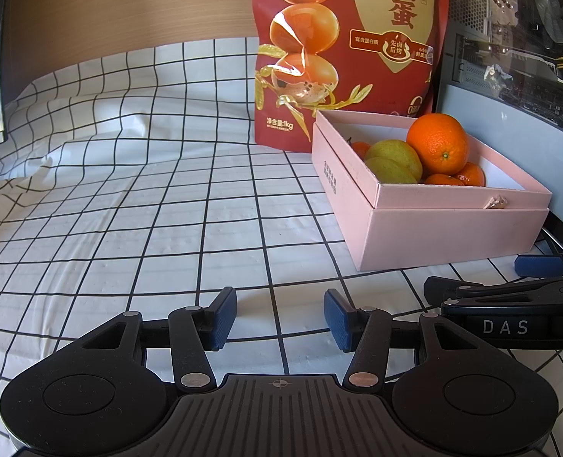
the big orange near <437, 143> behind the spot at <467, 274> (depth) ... 49 millimeters.
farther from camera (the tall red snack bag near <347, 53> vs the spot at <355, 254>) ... The tall red snack bag near <347, 53>.
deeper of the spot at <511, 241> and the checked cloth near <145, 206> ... The checked cloth near <145, 206>.
